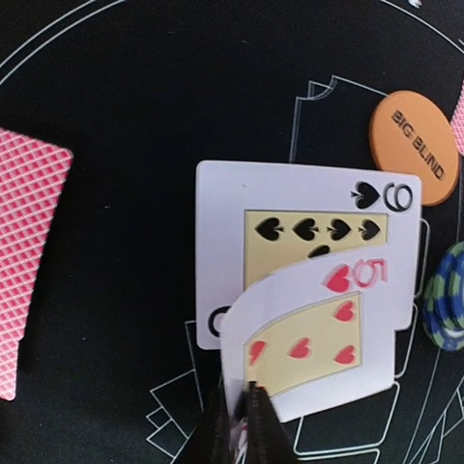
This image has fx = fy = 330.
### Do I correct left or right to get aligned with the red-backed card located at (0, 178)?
For the red-backed card located at (0, 178), it's left.

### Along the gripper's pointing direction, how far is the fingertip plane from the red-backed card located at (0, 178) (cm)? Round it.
Approximately 2 cm.

